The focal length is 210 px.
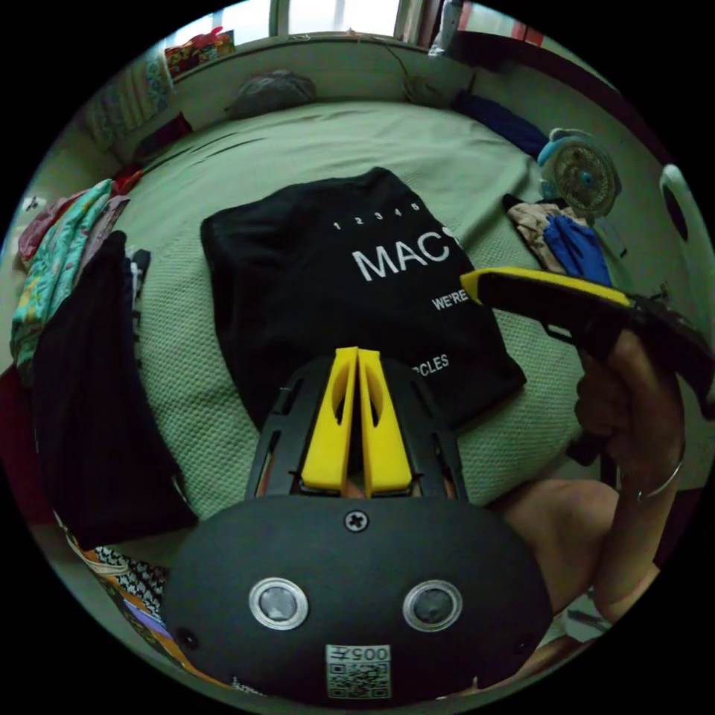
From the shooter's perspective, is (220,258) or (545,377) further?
(545,377)

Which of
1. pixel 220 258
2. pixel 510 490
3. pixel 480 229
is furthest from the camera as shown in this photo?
pixel 480 229

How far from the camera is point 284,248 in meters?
0.167

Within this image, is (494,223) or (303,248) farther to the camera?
(494,223)

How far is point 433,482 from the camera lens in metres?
0.061

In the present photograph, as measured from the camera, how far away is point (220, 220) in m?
0.147

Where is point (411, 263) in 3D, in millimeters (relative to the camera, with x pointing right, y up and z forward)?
(48, 95, 181)

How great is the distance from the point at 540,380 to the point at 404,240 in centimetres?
21.1

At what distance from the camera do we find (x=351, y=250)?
0.177 meters

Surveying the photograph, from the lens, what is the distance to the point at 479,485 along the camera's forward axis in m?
0.160

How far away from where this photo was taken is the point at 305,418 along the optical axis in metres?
0.080

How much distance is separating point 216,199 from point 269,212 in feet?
0.545

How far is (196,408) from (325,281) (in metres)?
0.164

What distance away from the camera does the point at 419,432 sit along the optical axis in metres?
0.077

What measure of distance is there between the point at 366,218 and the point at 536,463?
12.92 inches

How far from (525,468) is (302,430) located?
0.780 feet

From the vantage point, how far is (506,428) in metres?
0.170

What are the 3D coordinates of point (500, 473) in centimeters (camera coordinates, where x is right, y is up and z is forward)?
(14.0, -10.9, 16.3)

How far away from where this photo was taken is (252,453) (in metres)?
0.155

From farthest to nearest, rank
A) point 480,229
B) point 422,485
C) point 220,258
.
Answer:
1. point 480,229
2. point 220,258
3. point 422,485

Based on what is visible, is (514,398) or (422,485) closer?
(422,485)

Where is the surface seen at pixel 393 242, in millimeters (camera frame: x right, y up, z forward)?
(33, 119, 184)
